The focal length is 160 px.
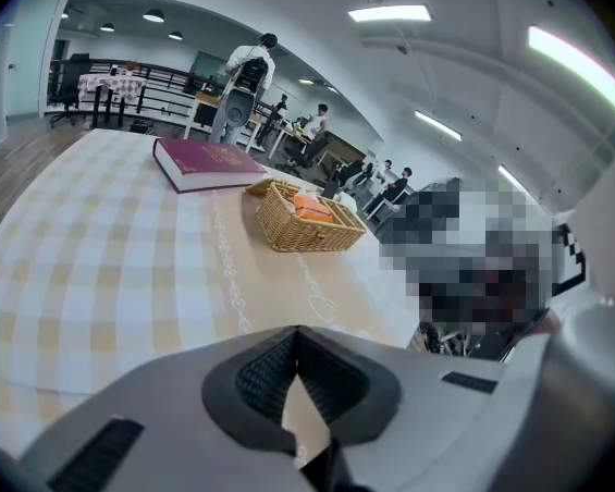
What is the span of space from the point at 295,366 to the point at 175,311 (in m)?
0.155

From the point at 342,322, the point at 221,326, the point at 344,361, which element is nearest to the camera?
the point at 344,361

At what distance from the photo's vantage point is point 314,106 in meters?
3.896

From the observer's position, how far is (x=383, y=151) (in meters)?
4.699

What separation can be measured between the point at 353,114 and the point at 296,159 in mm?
2959

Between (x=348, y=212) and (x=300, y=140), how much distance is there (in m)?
3.426

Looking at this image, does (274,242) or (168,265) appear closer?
(168,265)

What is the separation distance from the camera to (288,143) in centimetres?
324.0

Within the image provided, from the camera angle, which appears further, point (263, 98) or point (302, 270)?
point (263, 98)

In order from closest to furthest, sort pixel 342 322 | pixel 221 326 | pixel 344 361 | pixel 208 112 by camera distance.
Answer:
pixel 344 361
pixel 221 326
pixel 342 322
pixel 208 112

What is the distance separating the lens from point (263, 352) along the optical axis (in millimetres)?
68

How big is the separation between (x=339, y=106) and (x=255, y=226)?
5.518m

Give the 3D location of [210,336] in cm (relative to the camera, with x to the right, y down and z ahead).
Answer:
(-11.1, 10.6, 15.8)

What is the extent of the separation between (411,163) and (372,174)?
58.06 inches

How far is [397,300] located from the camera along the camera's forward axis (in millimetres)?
501

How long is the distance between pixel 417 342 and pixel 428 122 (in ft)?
18.639

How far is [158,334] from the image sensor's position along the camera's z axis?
122mm

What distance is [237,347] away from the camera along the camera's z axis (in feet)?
0.227

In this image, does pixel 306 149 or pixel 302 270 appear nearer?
pixel 302 270

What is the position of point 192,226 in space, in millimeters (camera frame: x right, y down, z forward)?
(-197, -33, 244)

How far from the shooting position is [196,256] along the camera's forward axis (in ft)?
0.709

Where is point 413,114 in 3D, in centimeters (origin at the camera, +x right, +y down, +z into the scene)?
(324.7, -396.9, 376.0)

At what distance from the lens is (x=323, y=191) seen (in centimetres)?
73.1
